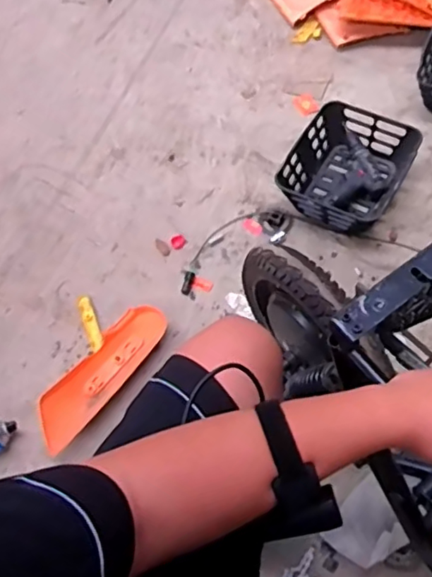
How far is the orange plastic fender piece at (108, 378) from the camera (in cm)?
121.4
